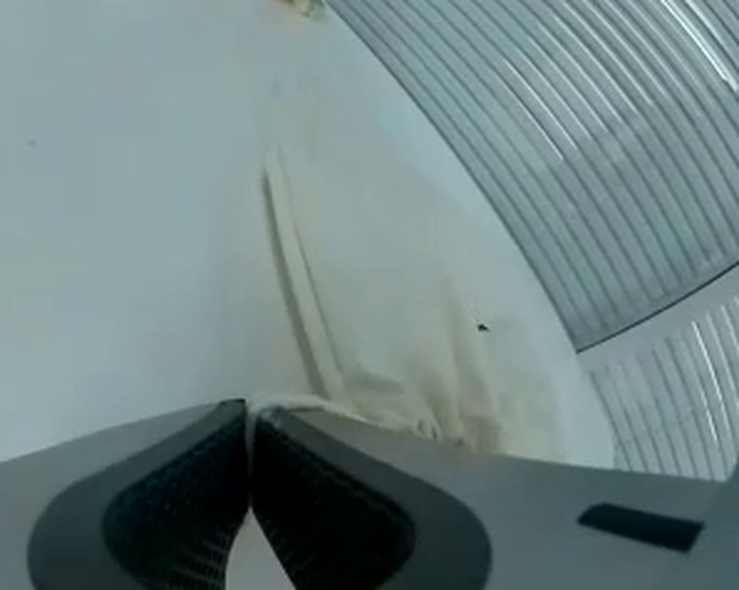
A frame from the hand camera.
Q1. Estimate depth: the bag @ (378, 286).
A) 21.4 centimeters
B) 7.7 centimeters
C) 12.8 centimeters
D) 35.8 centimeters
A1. A

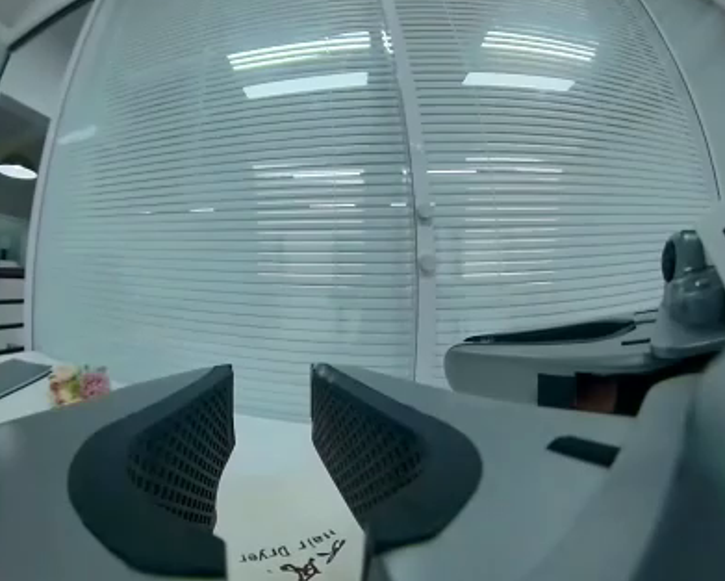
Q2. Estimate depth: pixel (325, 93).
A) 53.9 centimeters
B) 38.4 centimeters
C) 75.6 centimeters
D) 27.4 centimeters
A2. A

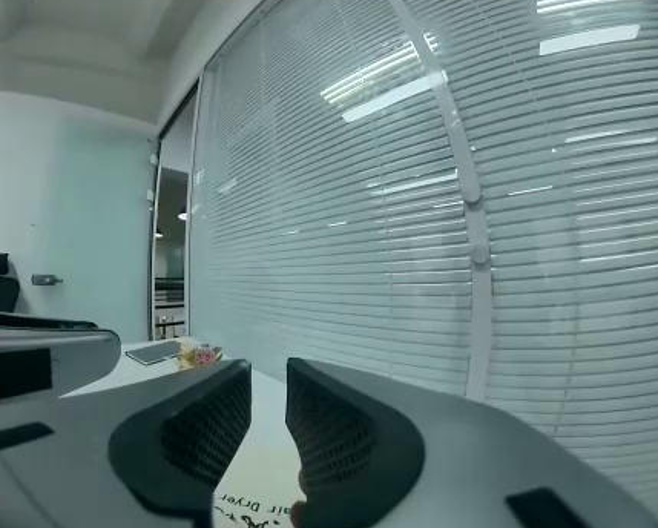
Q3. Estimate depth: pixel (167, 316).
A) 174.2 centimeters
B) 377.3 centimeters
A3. A

